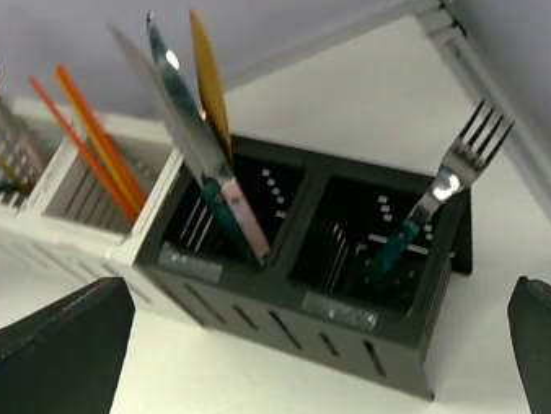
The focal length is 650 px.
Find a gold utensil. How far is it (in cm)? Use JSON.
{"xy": [211, 87], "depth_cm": 41.3}
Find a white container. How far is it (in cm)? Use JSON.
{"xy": [66, 230], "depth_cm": 43.1}
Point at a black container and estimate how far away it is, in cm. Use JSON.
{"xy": [326, 209], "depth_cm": 41.2}
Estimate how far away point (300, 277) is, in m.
0.398
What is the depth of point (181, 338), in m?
0.516
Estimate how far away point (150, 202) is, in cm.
42.7
